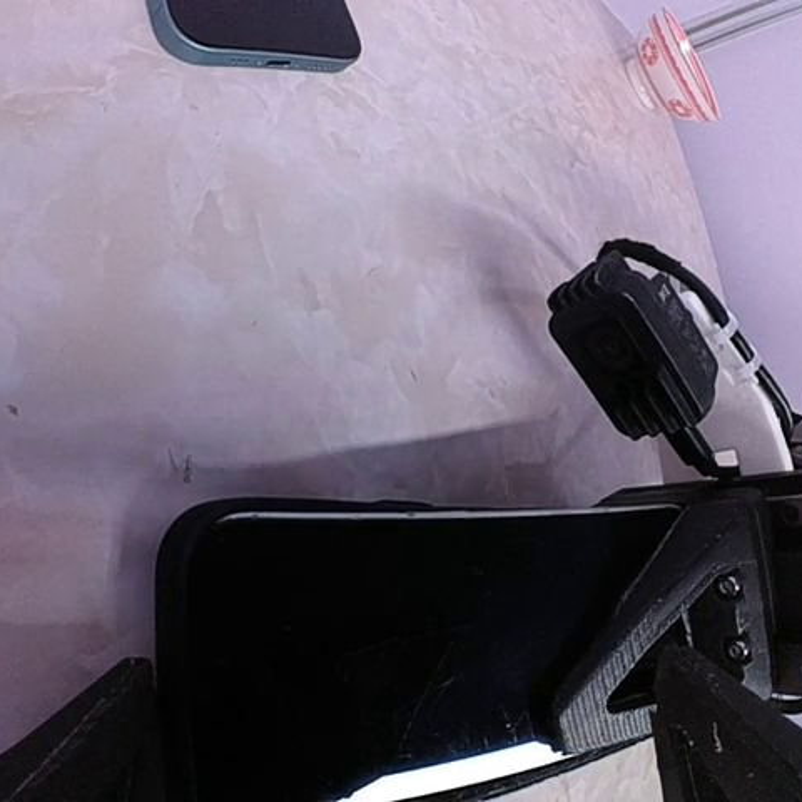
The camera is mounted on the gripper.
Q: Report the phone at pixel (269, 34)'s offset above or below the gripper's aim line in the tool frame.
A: up 0.117 metres
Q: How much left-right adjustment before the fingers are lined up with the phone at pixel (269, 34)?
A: left 0.036 metres
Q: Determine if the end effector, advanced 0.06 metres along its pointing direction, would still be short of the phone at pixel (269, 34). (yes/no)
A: yes
